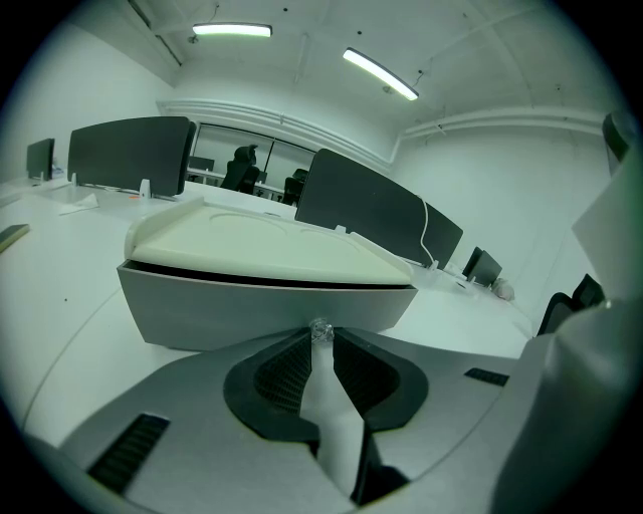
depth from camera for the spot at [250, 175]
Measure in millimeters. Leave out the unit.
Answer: 2037
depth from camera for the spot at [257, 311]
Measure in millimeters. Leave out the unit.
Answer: 95
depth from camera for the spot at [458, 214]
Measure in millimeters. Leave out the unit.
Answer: 1589
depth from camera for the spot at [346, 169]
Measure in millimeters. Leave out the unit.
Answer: 385
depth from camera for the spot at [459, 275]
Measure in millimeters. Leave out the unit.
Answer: 762
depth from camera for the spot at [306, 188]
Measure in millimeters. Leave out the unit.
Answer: 391
